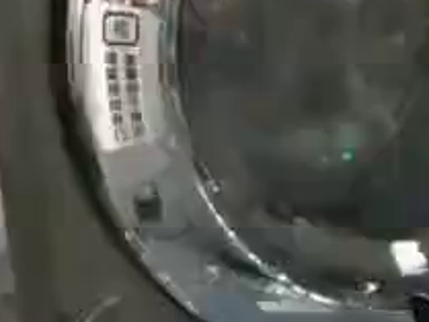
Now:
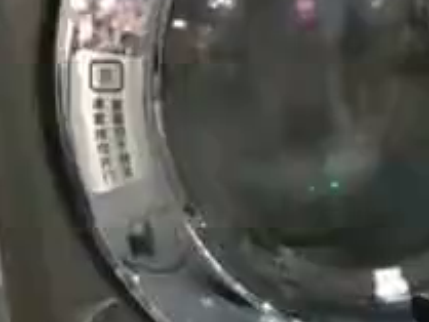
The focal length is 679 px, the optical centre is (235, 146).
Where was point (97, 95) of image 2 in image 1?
[110, 49]
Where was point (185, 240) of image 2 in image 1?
[195, 205]
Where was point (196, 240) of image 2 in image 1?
[208, 207]
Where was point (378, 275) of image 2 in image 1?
[395, 248]
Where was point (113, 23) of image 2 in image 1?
out of view
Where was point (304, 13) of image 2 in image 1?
out of view
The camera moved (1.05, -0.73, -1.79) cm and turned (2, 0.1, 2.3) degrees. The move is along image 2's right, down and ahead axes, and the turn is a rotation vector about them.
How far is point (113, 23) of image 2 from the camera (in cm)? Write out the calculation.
Same point in image 1: out of view, so can't triangulate
Depth ≈ 46.9 cm
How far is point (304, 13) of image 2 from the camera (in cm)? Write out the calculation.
Same point in image 1: out of view, so can't triangulate
Depth ≈ 57.7 cm
